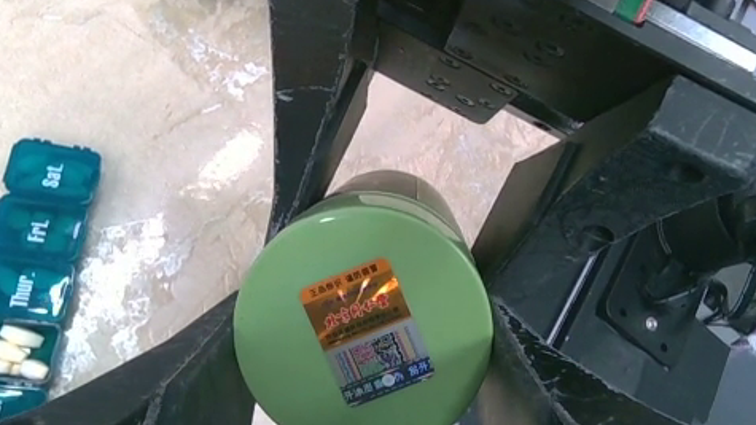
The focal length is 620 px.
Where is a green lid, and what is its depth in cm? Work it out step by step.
Pixel: (365, 309)
Opposite edges: (248, 384), (474, 271)
Size in the image = √((474 − 248)² + (384 − 271)²) = 253 px
True size ≈ 4.8 cm
Depth = focal length × true size ÷ size in the image = 620 × 4.8 ÷ 253 = 11.8 cm
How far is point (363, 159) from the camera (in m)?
0.394
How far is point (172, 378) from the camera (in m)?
0.091
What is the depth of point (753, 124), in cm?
10.7
